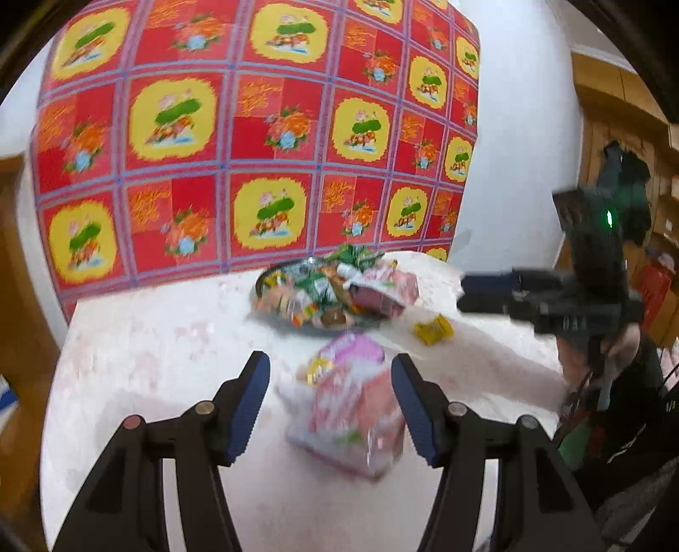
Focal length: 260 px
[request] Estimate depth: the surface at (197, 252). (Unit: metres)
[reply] 0.337 metres
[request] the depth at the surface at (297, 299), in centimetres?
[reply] 24.7 centimetres
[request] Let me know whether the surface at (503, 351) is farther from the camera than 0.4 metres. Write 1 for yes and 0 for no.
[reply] 0
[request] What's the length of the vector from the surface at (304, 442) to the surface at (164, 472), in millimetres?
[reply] 100 millimetres
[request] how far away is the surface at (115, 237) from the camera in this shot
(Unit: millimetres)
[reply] 257 millimetres
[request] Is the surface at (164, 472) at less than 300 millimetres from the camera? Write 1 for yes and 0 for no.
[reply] 1
